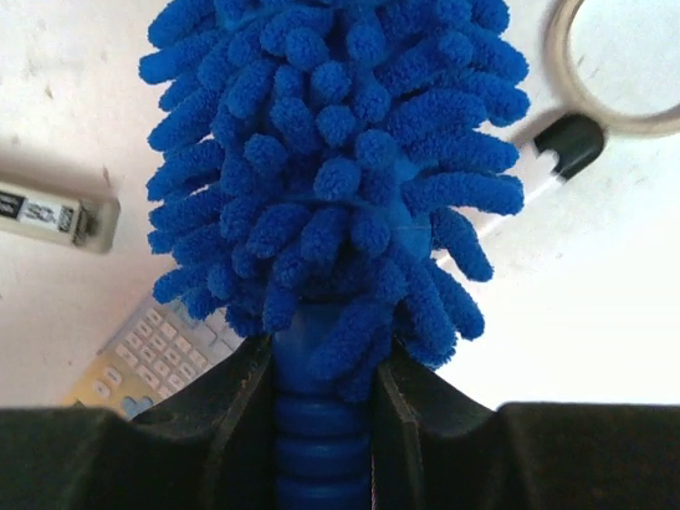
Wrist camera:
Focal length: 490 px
<question>Measure how far the point at x=378, y=399 and the point at x=147, y=315 are from each other. (in cm)</question>
<answer>19.2</answer>
<question>Am I right that the point at x=321, y=171 is closer to the camera than the point at x=107, y=195, or not? True or false?</question>
<answer>true</answer>
<question>How far does the point at x=378, y=399 lie from the point of view of this shot? (in cm)</question>
<answer>10.0</answer>
<question>From where this photo was taken, how far away is the point at x=147, y=315? (in cm)</question>
<answer>25.7</answer>
<question>Work out how much farther the point at x=657, y=44 lies from the camera than the point at x=205, y=19 does. (in cm)</question>
<answer>14.0</answer>
